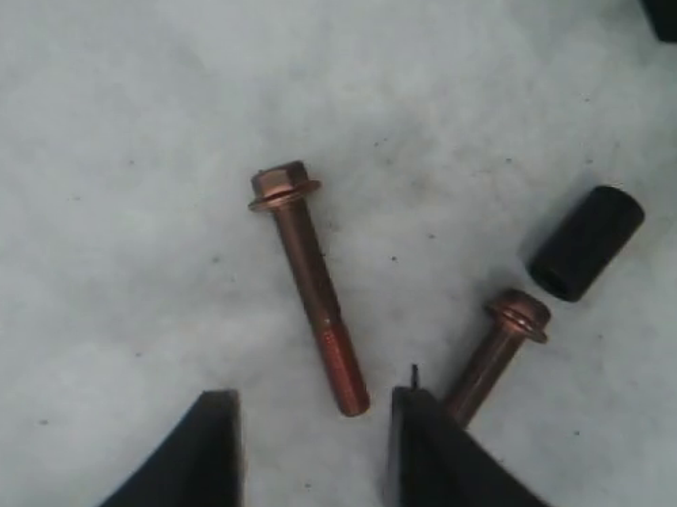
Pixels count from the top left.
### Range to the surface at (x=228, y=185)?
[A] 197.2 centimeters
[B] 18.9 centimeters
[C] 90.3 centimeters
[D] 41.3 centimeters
[B]

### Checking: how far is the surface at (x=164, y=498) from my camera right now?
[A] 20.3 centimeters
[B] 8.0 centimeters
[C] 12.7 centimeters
[B]

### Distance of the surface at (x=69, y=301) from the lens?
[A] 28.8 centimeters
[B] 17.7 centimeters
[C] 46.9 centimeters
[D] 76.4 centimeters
[B]

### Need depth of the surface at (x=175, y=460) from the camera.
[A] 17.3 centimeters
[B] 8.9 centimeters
[B]

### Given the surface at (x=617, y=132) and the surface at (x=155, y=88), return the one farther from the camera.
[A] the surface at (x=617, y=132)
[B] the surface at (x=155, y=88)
[A]

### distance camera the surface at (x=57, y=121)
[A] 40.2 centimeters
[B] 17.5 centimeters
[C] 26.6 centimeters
[B]

